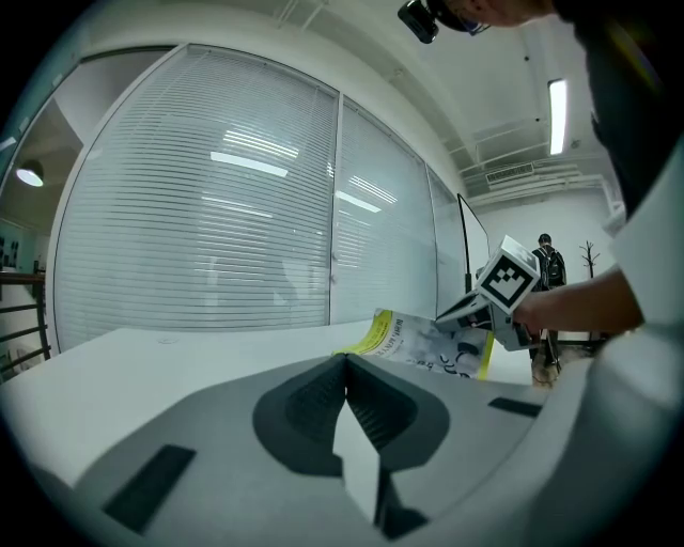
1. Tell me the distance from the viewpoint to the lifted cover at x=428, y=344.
Its depth is about 0.265 m.
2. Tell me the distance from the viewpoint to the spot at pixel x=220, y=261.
Its depth is about 0.435 m.
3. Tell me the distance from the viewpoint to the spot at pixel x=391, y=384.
Its depth is about 0.064 m.
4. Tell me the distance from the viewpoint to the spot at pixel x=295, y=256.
Its depth is about 0.584 m.
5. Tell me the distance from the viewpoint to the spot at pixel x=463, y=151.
Its depth is about 1.967 m.
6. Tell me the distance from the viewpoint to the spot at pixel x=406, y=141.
Its depth is about 1.160 m.
